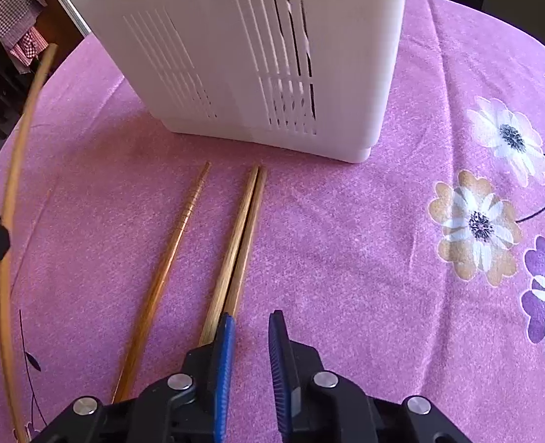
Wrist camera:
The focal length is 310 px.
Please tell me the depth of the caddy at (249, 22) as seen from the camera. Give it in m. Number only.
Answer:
0.093
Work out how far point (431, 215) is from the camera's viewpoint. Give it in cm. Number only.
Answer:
14.5
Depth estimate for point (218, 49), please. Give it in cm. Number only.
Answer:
11.0
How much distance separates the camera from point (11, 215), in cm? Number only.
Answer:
9.7
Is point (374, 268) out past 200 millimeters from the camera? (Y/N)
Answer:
N
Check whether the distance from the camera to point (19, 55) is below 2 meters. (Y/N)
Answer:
Y
